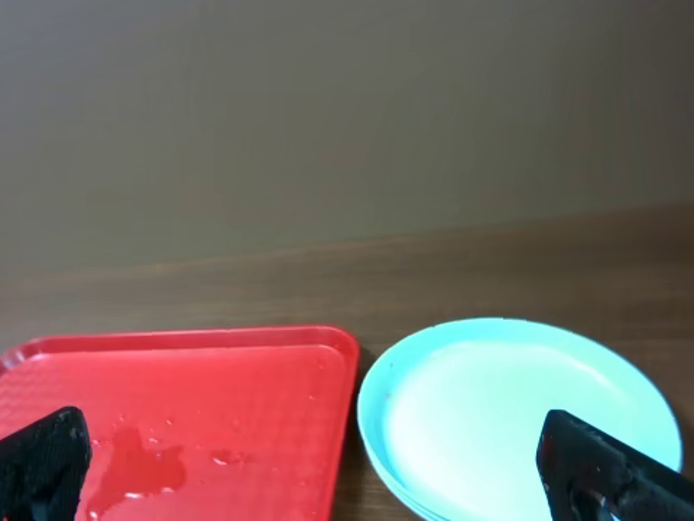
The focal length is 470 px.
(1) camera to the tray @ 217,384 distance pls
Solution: Somewhere near 0.407 m.
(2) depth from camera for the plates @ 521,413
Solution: 0.323 m or so.
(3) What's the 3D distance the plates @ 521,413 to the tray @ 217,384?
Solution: Straight line: 0.246 m.
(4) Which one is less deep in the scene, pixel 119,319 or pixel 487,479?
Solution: Pixel 487,479, I think.
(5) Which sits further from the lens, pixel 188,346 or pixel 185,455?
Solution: Pixel 188,346 is further.
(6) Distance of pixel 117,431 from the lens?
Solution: Depth: 0.372 m.
